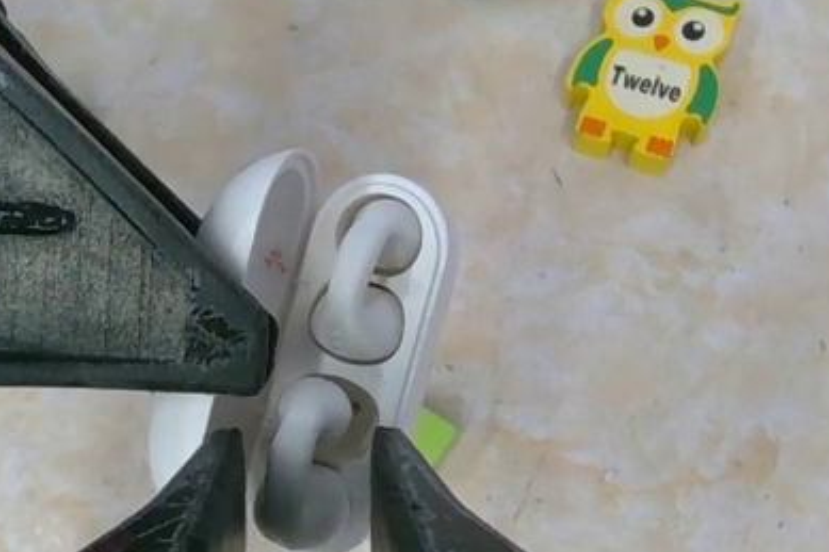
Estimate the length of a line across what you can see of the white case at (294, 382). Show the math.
True size ≈ 6.0 cm
Opposite edges: (253, 527), (352, 179)
Size in the image = sqrt((352 - 253)^2 + (527 - 179)^2) = 362 px
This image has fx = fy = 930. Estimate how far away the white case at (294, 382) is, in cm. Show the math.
Depth = focal length * true size / size in the image = 930 * 6.0 / 362 = 15.4 cm
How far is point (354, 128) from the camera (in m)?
0.379
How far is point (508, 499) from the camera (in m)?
0.338
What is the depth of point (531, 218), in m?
0.357
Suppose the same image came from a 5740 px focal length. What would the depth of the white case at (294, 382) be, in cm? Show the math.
Depth = focal length * true size / size in the image = 5740 * 6.0 / 362 = 95.1 cm
